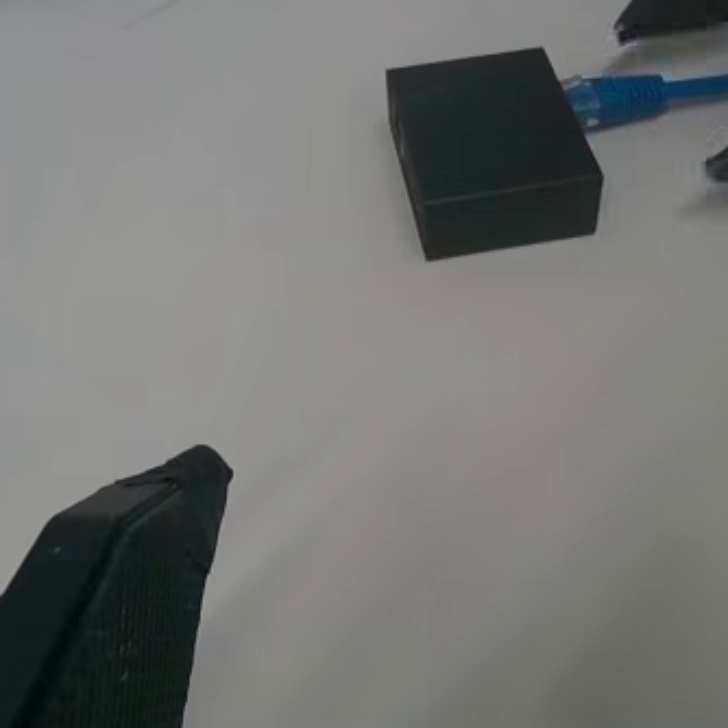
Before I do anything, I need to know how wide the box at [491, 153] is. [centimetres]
Just about 4.5 cm.
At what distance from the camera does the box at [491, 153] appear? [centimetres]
Its depth is about 20.4 cm.
